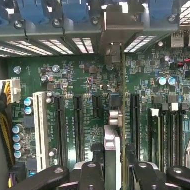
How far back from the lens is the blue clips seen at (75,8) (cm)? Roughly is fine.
9 cm.
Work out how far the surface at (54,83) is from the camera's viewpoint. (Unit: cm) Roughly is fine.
22 cm.
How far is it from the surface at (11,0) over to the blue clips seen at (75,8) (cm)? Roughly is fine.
3 cm.
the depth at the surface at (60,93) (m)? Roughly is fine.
0.22 m.
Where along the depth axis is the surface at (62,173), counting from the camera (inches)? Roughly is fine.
4 in.
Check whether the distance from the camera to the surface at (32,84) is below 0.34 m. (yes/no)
Yes.
